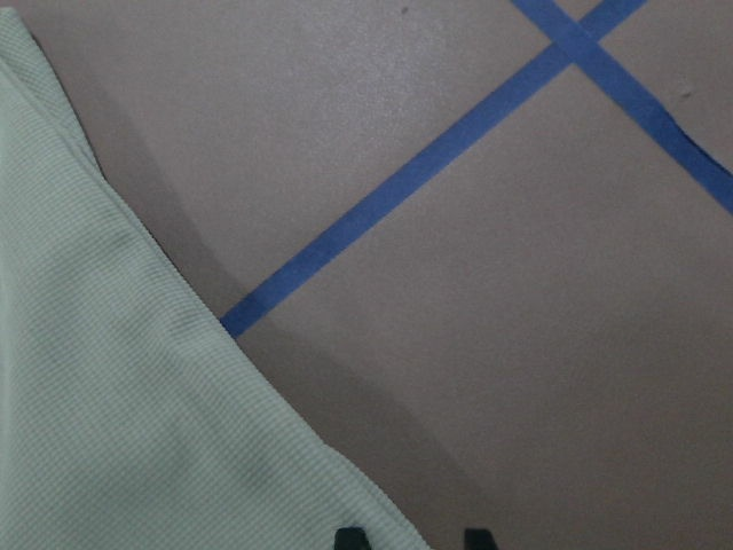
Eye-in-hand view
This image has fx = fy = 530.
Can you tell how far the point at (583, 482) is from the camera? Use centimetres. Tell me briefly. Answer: Maybe 15.9 cm.
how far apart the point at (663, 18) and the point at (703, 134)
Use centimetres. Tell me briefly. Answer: Just about 4.3 cm.
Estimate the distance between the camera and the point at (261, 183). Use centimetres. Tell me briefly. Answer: 19.9 cm from the camera.
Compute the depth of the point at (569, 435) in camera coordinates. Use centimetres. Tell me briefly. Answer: I'd say 16.2 cm.
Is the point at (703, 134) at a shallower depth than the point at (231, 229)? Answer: Yes
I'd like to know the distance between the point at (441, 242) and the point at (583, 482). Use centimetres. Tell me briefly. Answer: Looks like 8.6 cm.
